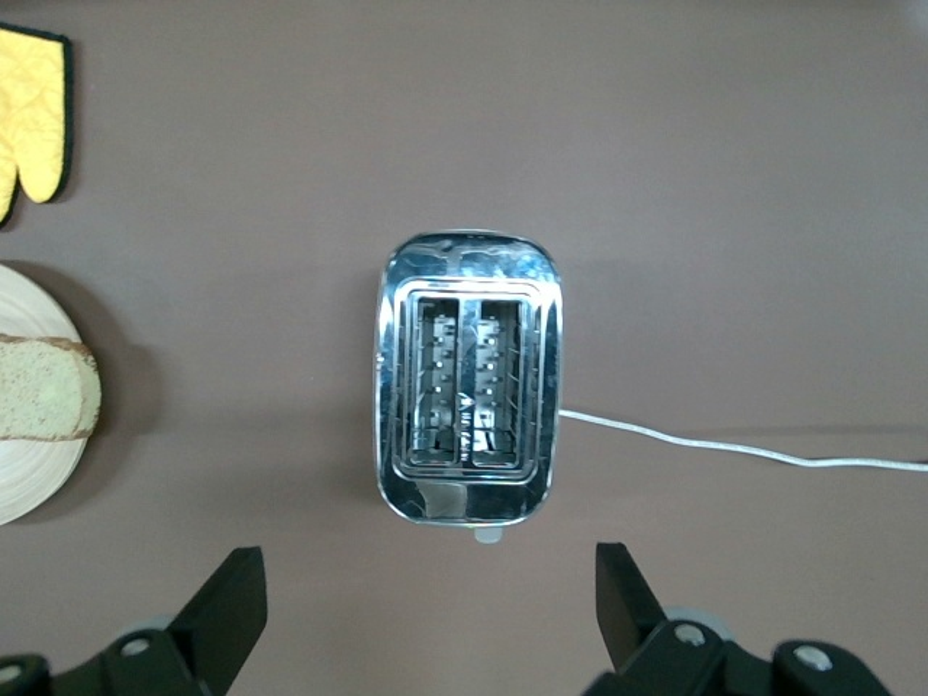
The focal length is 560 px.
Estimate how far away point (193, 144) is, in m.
0.630
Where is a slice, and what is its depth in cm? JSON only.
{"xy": [50, 380], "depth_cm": 59.9}
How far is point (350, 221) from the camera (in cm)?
63.7
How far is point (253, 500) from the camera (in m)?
0.651
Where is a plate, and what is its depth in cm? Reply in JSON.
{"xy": [34, 467], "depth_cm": 61.2}
